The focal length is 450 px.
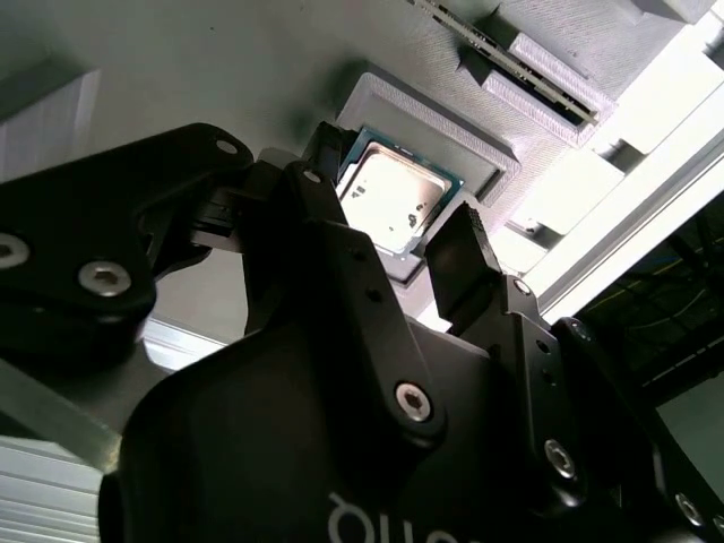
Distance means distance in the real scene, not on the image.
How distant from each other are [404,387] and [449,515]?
19 mm

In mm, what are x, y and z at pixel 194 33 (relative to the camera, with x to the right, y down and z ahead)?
(-47, -67, 126)

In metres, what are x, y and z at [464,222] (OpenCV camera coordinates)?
(0.034, -0.015, 0.144)

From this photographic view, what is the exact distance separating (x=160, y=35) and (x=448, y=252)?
0.108 m

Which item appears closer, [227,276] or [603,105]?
[603,105]

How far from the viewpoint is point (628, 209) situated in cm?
17.2

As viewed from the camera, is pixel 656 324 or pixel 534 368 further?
pixel 656 324

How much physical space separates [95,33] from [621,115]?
0.165m

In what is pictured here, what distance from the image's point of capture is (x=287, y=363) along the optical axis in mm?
73

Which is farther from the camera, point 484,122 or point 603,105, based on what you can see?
point 484,122

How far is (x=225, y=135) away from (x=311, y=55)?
1.53 inches

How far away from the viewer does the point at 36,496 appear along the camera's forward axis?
0.317 meters

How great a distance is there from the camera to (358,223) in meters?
0.150

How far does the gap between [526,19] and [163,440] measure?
13.4cm

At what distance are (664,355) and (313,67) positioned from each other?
167.0 cm

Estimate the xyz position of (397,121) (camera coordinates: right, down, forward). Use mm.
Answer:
(11, -44, 133)

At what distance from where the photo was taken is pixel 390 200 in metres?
0.145

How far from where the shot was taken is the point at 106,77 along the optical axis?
0.436 feet

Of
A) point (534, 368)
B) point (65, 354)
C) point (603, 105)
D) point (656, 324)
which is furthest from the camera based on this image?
point (656, 324)

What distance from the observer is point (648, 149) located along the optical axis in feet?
0.514

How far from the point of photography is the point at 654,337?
1434 mm

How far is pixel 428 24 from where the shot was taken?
125 mm

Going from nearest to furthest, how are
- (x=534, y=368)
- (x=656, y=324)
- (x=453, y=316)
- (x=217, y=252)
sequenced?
1. (x=534, y=368)
2. (x=453, y=316)
3. (x=217, y=252)
4. (x=656, y=324)
